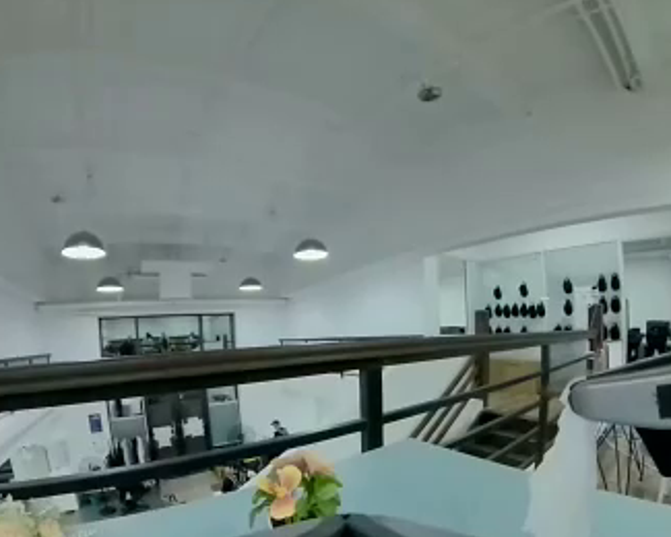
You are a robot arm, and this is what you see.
**Question:** distance from the point at [160, 494] to the point at [300, 222]? Answer in feet.
**Answer:** About 19.4 feet

**Question:** How far back from the lens is the point at [449, 203]? Answer in feet.
**Answer:** About 13.5 feet

**Question:** From where this photo was taken, how far away is the point at [160, 494]? Answer in feet.
**Answer:** About 14.6 feet

**Question:** Is the point at [428, 108] or the point at [221, 378] the nearer one?
**Answer:** The point at [221, 378]

**Question:** Checking: how far is the point at [492, 98] from my camera right now? Answer in feet.
**Answer:** About 10.4 feet

**Question:** What's the depth of the point at [300, 222] in this frame? Answer in feet.
**Answer:** About 19.3 feet

